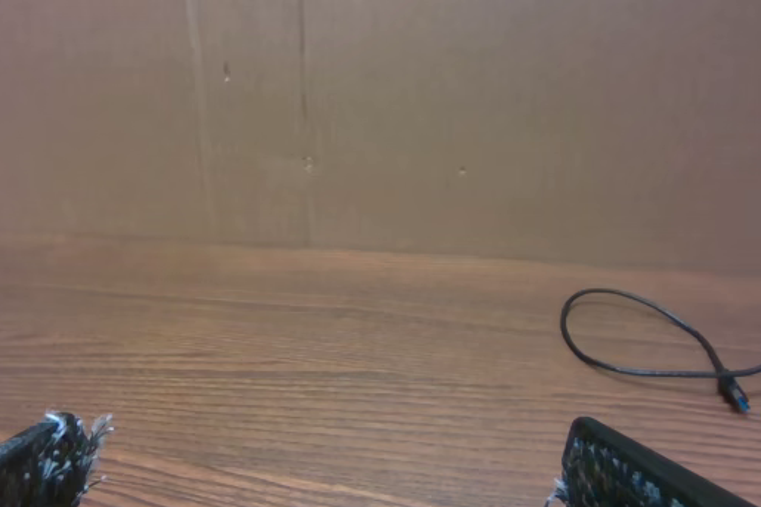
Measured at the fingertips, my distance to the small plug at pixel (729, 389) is 41 centimetres.
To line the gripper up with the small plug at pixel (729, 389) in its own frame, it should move 30 centimetres to the right and 17 centimetres down.
